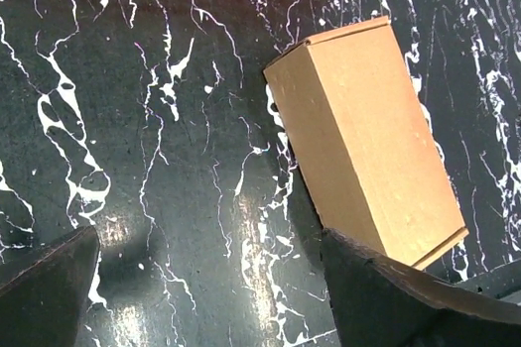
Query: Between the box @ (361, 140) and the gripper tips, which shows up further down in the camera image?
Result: the gripper tips
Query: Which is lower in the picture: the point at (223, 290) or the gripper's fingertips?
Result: the point at (223, 290)
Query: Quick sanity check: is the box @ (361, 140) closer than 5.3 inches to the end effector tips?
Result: no
